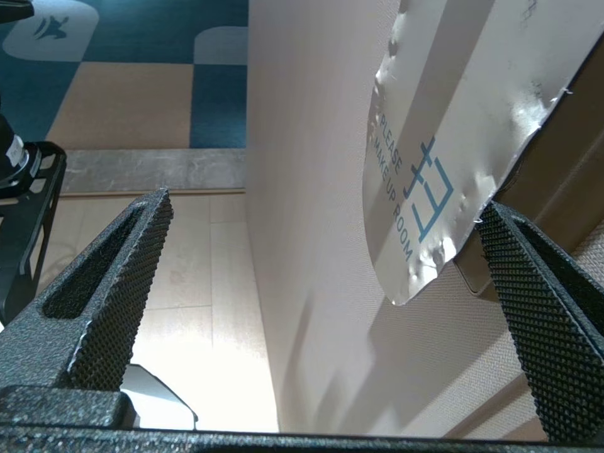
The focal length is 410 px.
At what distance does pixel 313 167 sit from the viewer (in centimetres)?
44.6

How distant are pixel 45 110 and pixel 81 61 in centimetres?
45.6

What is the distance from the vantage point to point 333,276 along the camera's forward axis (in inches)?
15.63

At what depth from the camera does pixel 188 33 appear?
7.672 feet

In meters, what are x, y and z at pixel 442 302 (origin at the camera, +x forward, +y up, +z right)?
(0.206, -0.038, 0.070)

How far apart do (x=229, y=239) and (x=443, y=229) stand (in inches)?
47.56

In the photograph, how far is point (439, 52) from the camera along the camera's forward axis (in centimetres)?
11.4

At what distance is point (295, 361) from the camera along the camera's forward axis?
0.639 m

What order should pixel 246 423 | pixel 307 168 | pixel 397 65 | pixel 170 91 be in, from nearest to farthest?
pixel 397 65 → pixel 307 168 → pixel 246 423 → pixel 170 91

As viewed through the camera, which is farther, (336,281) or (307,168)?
(307,168)

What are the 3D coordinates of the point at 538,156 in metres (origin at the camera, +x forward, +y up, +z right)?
(0.122, 0.021, 0.070)

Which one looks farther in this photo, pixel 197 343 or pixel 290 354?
pixel 197 343

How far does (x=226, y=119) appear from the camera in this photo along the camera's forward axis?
175.9cm

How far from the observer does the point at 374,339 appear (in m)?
0.303

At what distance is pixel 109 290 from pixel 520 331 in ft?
0.296

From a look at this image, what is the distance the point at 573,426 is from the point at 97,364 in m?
0.090

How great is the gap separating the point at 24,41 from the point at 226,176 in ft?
5.315

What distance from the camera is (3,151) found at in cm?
49.3

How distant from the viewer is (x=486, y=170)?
0.320 feet

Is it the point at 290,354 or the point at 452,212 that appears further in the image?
the point at 290,354

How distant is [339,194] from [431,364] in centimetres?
17.5

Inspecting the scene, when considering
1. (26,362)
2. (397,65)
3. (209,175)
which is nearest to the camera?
(26,362)

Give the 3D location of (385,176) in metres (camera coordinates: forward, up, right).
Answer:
(0.160, 0.020, 0.032)
